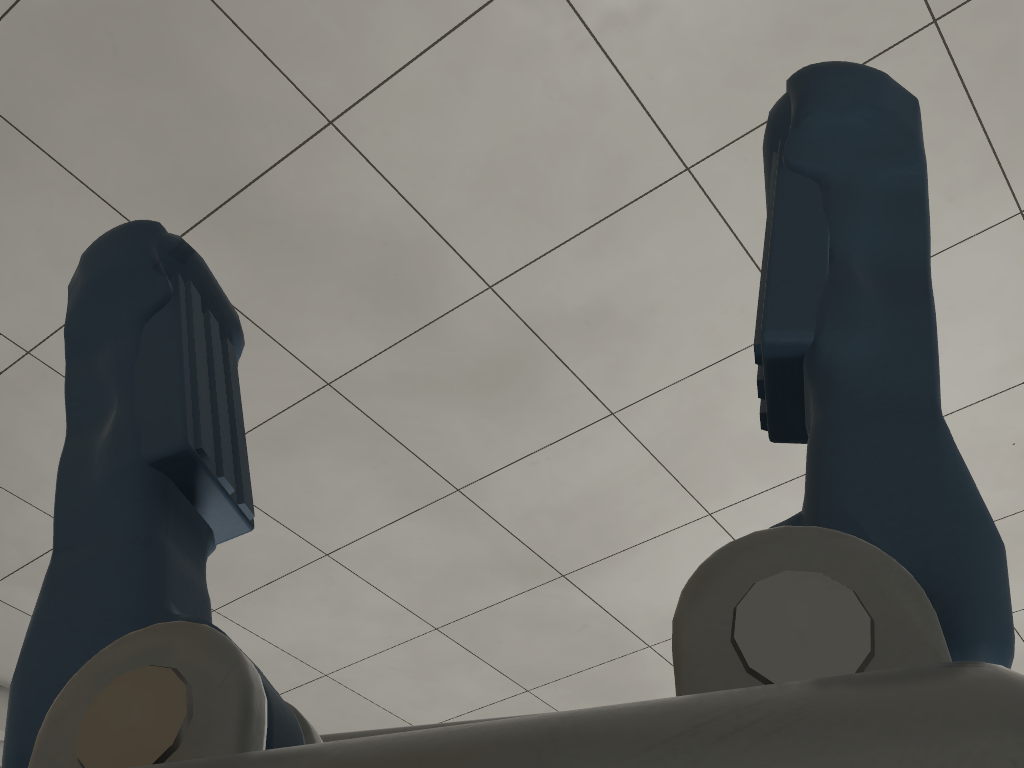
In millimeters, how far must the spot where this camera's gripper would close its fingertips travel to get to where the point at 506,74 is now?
990

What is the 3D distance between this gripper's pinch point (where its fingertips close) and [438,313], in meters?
1.18

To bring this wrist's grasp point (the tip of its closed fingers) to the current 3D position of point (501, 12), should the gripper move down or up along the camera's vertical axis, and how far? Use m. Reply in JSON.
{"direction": "up", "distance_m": 0.373}

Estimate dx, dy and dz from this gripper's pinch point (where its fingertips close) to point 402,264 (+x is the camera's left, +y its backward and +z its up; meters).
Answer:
(0.139, -1.119, 0.135)

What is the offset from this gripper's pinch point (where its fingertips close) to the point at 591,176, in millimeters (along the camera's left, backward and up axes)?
(-100, -1025, 229)

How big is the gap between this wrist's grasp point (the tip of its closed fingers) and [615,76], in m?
1.00

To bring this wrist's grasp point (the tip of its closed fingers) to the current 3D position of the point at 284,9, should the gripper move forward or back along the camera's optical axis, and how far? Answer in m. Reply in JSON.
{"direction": "forward", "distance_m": 0.888}

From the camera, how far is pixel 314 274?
125.3 cm

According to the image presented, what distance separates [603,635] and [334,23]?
1270 millimetres

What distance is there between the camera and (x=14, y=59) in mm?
1050

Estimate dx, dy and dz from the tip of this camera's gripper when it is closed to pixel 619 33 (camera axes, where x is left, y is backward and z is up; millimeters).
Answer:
(-120, -903, 356)

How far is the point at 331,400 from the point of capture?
1.42 m

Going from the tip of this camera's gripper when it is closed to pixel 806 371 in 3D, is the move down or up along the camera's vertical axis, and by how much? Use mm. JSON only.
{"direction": "down", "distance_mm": 20}

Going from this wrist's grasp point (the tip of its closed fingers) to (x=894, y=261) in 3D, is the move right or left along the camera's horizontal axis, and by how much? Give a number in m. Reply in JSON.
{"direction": "right", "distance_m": 0.040}

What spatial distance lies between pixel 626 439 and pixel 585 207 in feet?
1.41

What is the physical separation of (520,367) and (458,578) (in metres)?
0.54

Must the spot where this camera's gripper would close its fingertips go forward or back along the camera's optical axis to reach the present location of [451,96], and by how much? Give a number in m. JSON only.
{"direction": "forward", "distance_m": 0.955}

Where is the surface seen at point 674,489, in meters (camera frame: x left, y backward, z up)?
(-0.265, -1.551, -0.172)

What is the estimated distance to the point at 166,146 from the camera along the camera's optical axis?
1.12m

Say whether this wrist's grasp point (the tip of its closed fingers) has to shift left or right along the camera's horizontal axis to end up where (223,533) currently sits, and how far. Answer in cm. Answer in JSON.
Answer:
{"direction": "left", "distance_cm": 2.8}
